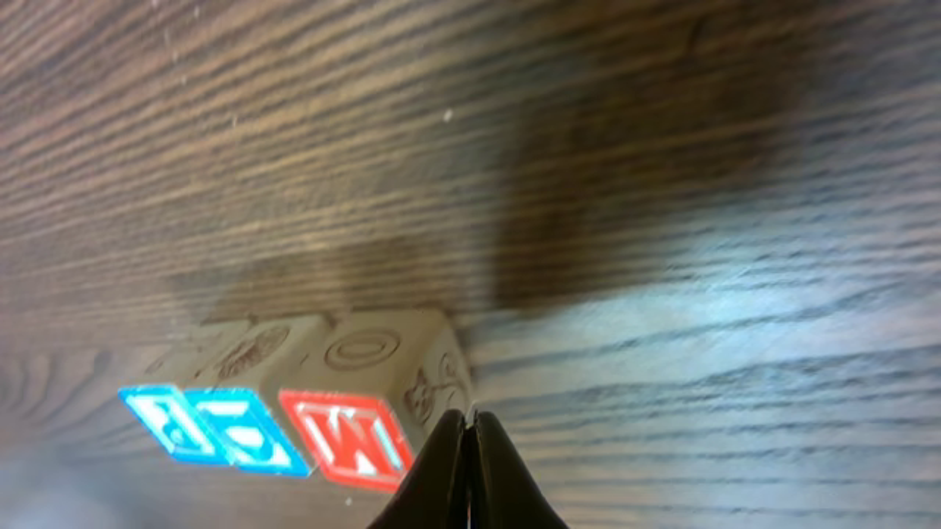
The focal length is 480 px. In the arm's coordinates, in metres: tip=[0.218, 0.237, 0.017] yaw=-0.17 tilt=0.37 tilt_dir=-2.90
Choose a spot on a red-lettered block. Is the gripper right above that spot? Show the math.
Red-lettered block: pixel (347, 426)
Going straight down, the gripper lands at: (502, 349)
Gap right in the image ≈ -0.026 m
Gap up in the image ≈ -0.006 m
Image right, in the arm's axes = (cos(yaw), sin(yaw)) = (cos(-0.17), sin(-0.17)) = (0.986, -0.169)
Image up, in the arm's axes = (-sin(yaw), cos(yaw)) = (0.169, 0.986)
Move = gap right · image right + gap up · image up = -0.026 · (0.986, -0.169) + (-0.006) · (0.169, 0.986) = (-0.027, -0.002) m
Target = tip + move = (0.218, 0.237) + (-0.027, -0.002) = (0.191, 0.235) m
Distance to move = √((-0.027)² + (-0.002)²) = 0.027 m
Lined up (within 0.02 m)? 0.027 ≥ 0.02, so no
